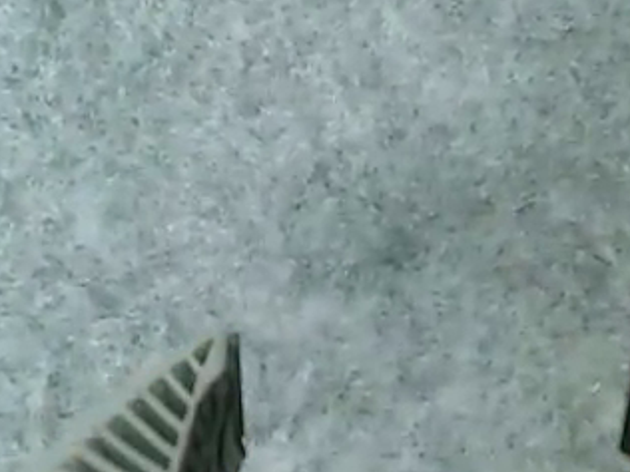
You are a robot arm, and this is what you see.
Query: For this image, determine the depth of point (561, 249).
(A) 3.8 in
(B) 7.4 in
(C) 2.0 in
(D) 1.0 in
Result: B
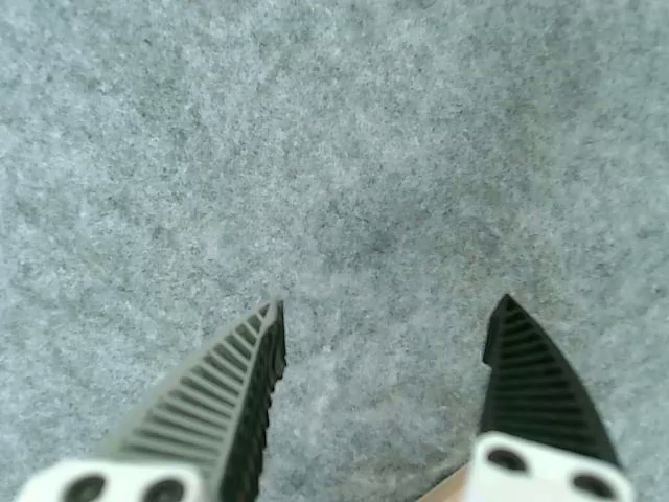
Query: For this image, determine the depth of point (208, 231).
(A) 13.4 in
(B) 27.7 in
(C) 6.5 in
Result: C
